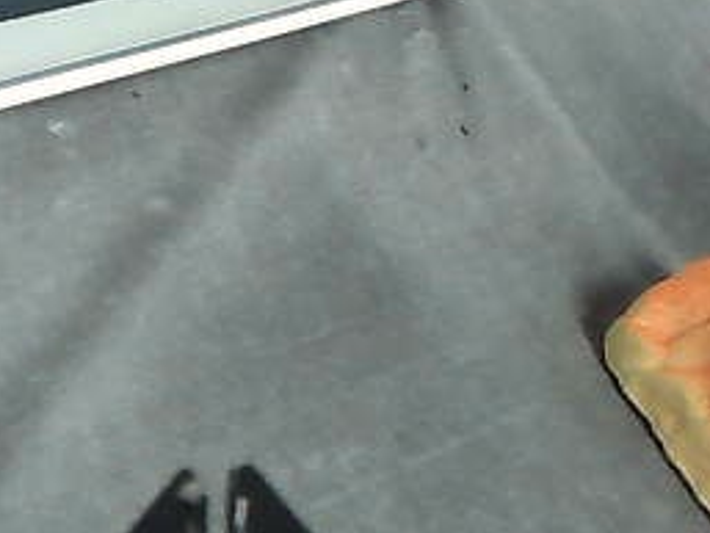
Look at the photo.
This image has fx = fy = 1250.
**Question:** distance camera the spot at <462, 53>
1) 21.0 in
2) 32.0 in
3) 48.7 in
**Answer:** 1

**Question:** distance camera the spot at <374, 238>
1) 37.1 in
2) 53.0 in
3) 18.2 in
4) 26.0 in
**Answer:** 3

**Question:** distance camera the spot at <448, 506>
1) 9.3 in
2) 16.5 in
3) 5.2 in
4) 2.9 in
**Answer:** 2

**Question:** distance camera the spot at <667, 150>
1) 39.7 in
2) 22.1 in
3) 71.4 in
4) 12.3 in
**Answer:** 2

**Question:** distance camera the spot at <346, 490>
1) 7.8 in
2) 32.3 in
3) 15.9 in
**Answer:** 3

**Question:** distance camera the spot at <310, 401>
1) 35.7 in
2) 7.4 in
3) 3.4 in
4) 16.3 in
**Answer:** 4

